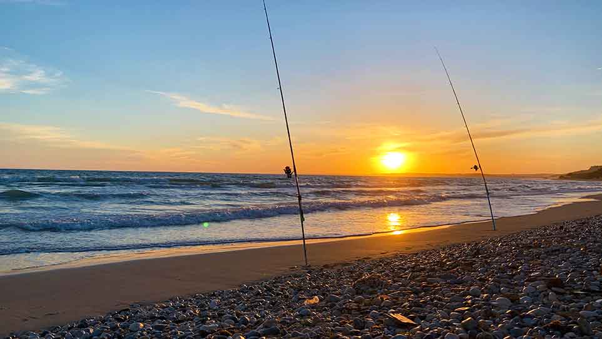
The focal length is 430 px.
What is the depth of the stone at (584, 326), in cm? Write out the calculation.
Opposite edges: (581, 316), (587, 335)
Real size: about 13.9 cm
Apparent size = sqrt((587 - 581)^2 + (335 - 316)^2) = 20 px
Distance = focal length * real size / apparent size = 430 * 13.9 / 20 = 298.9 cm
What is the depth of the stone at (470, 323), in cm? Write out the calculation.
Opposite edges: (460, 323), (477, 323)
Real size: about 13.7 cm
Apparent size = 477 - 460 = 17 px
Distance = focal length * real size / apparent size = 430 * 13.7 / 17 = 346.5 cm
